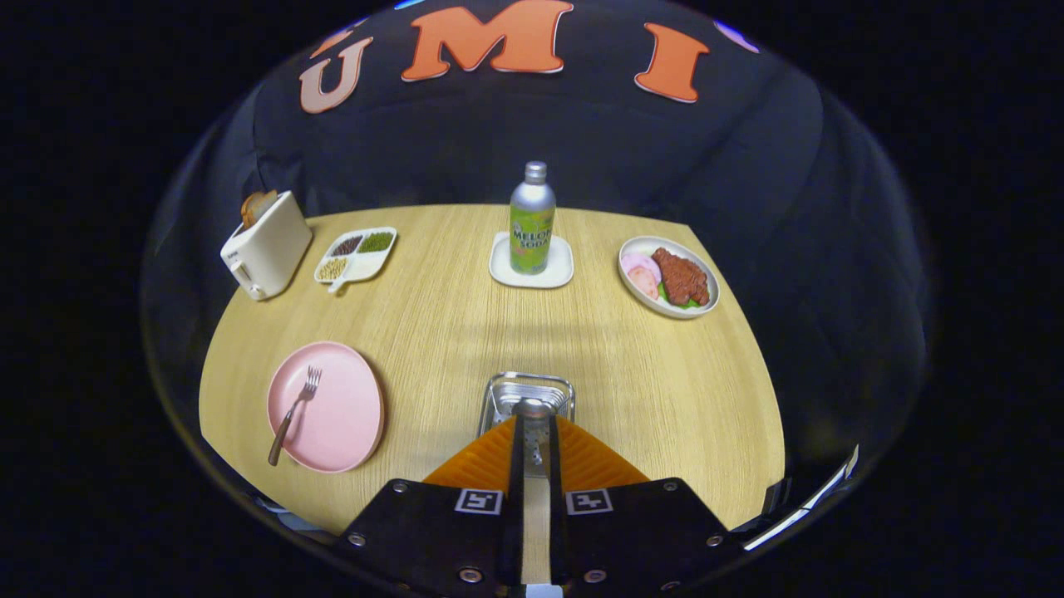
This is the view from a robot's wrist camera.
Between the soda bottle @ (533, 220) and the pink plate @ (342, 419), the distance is 0.386 m.
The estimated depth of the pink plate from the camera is 0.248 m.
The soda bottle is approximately 0.058 m in width.
